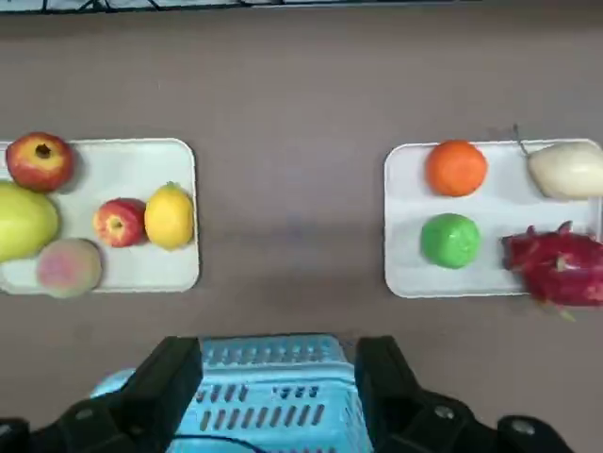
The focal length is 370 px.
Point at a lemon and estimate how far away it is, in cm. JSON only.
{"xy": [168, 214], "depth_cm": 46.8}
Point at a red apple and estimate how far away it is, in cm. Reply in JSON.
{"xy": [40, 160], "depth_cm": 45.6}
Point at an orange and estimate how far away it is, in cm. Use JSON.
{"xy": [455, 165], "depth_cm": 45.1}
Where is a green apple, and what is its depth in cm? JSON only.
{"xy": [28, 214], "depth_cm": 46.7}
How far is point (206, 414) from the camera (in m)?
0.558
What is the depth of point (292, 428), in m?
0.559
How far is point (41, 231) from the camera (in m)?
0.487
